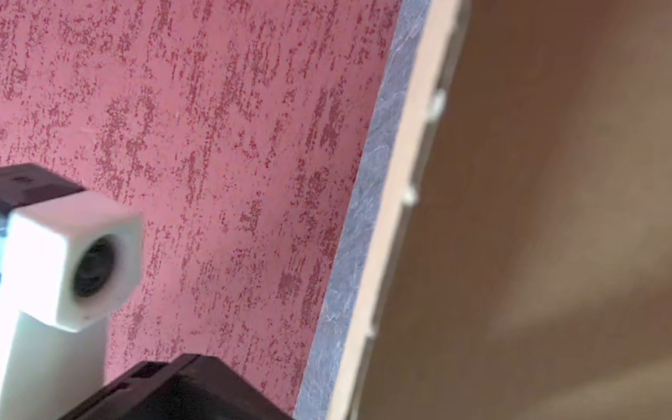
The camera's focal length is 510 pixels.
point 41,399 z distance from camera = 157 mm
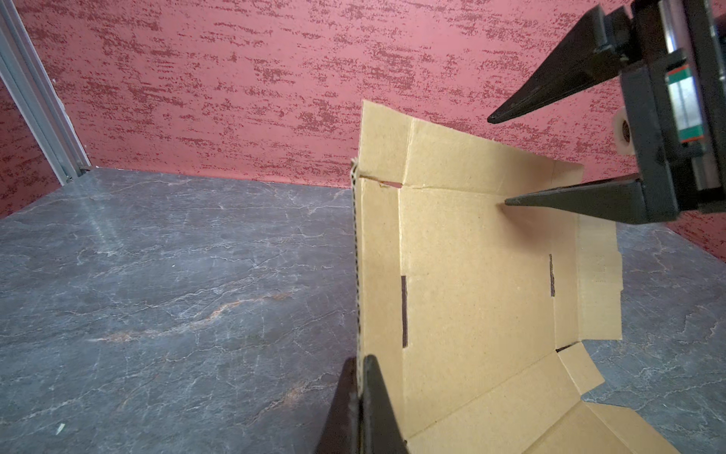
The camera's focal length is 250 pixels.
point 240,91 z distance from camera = 424 mm
